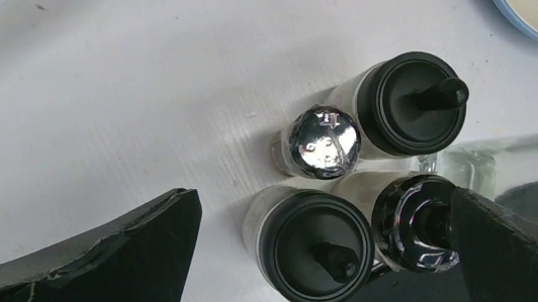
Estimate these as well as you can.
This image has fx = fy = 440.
Question: Viewing this photo on a small screen that starts at the top and scrolls down, which of the shiny-lidded jar at x=402, y=200 or the black-lidded jar at x=402, y=99 comes into view first?
Answer: The black-lidded jar

Question: To open up the sideways distance to the shiny-lidded jar at x=402, y=200, should the arm shift left or right as seen by the wrist camera?
Answer: Left

Question: Would pulling the shiny-lidded jar at x=402, y=200 to the left bring it closer to the centre of the photo?
Answer: Yes

Question: Is the pixel column number of the black-lidded jar at x=402, y=99 lower than that of the image's centre column?
Answer: No

